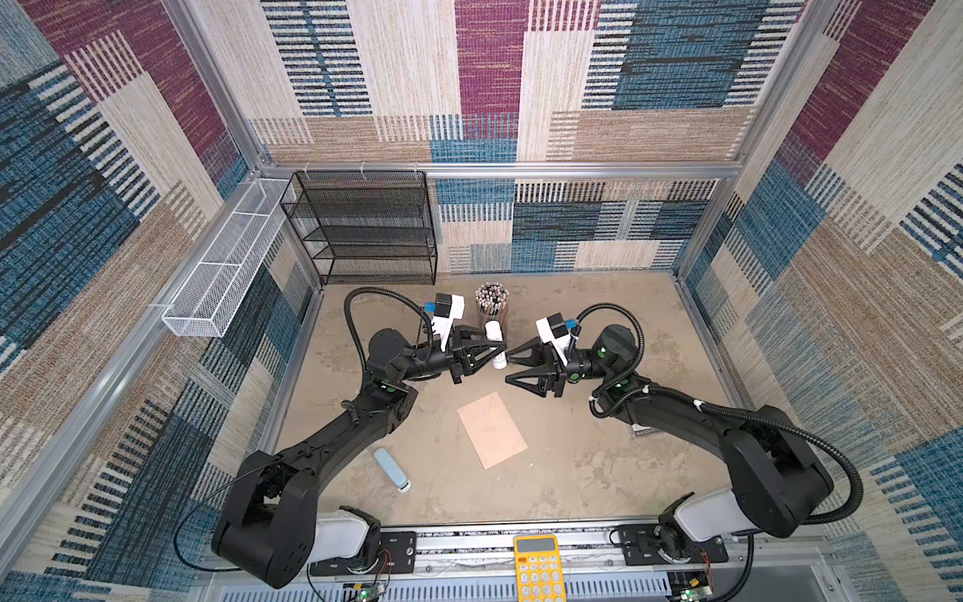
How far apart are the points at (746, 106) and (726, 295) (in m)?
0.464
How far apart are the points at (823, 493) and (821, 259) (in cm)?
49.8
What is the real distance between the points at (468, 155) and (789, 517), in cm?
90.1
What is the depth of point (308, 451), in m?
0.476
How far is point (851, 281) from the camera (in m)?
0.683
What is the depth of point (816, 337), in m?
0.764
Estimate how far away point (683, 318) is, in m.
1.118
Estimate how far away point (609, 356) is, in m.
0.629
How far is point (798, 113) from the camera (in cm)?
79.1
